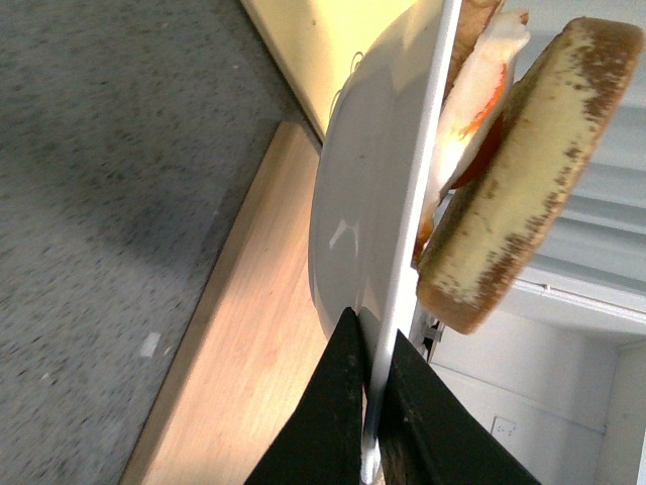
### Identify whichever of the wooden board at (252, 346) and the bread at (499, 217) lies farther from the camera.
The wooden board

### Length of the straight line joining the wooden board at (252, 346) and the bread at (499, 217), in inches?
8.6 inches

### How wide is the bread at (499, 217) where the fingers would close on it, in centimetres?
2.1 centimetres

